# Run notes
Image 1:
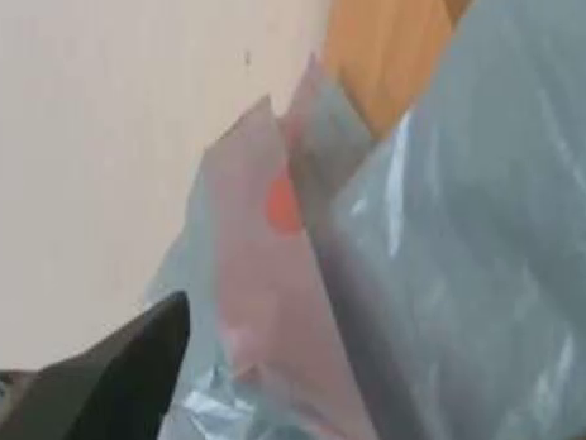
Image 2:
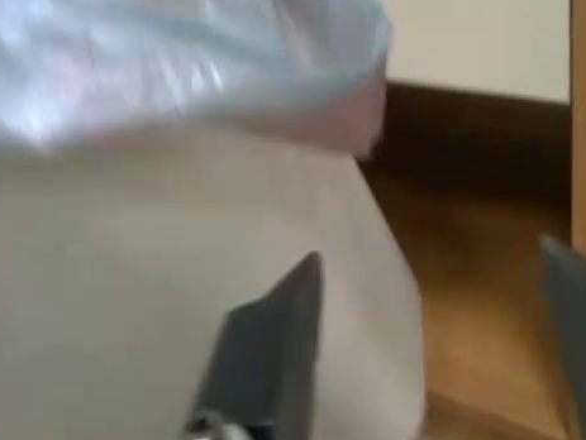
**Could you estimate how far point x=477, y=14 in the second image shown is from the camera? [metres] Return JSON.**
{"result_m": 0.328}

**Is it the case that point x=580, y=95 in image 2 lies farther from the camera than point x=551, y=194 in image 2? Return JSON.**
{"result": false}

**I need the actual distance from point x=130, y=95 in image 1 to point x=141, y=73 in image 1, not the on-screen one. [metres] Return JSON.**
{"result_m": 0.015}

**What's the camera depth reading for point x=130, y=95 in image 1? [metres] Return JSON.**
{"result_m": 0.427}

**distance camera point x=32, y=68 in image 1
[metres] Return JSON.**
{"result_m": 0.413}

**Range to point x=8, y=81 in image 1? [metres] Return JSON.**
{"result_m": 0.417}

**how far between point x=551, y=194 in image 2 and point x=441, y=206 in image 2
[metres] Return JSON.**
{"result_m": 0.116}

